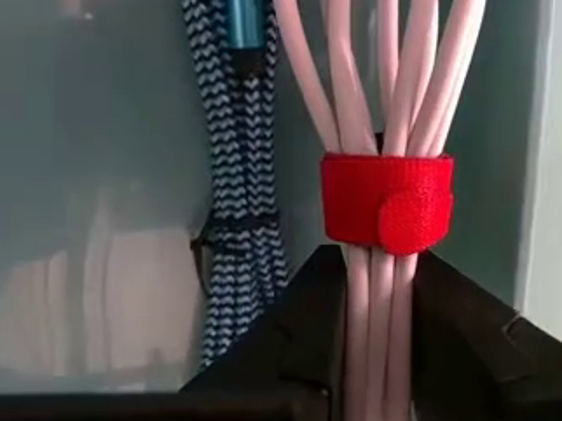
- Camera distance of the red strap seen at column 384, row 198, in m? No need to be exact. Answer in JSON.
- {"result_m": 0.08}
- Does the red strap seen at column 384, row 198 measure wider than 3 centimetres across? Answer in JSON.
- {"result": false}
